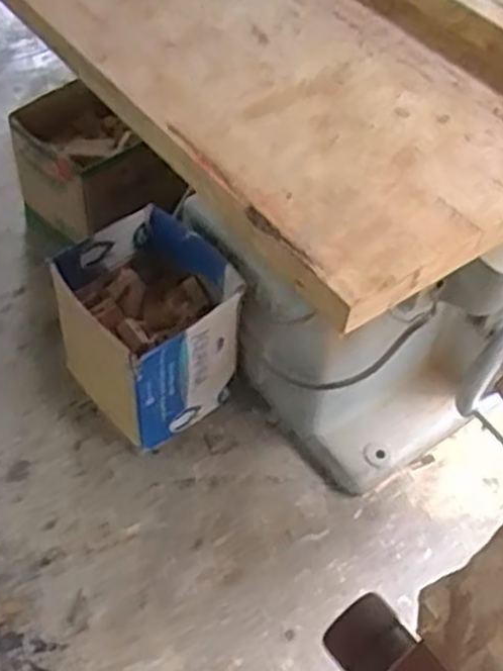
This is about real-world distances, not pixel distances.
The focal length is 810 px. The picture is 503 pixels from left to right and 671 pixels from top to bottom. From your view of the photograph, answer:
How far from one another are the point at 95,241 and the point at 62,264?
7.9cm

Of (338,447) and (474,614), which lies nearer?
(474,614)

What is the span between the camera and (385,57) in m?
0.984

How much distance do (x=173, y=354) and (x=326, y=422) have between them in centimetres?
36.2

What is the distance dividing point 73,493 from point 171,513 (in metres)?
0.182

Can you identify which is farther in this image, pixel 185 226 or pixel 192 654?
pixel 185 226

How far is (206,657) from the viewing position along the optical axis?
4.318 feet

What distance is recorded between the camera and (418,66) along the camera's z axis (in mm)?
972

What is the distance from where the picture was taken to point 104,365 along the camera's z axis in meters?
1.569

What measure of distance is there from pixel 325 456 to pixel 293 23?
2.768 feet

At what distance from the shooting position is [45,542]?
4.613 feet

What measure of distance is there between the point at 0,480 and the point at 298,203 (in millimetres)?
929

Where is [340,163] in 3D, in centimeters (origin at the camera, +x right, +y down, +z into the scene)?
(9.4, -18.2, 84.8)

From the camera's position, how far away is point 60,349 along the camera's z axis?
1638 millimetres

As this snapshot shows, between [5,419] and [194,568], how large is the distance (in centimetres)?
47.0

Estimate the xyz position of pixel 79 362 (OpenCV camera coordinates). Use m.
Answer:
(-0.336, 0.051, 1.588)

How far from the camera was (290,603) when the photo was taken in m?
1.365

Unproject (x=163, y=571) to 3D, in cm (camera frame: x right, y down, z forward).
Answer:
(-15.1, 40.3, 140.5)

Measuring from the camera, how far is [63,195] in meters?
1.709

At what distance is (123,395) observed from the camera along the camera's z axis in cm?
158.8

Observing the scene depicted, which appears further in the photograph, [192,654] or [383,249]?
[192,654]

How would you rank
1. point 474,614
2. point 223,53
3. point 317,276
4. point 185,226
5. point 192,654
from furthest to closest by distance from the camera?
point 185,226 > point 192,654 > point 223,53 > point 317,276 > point 474,614

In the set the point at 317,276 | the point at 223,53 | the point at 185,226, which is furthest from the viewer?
the point at 185,226
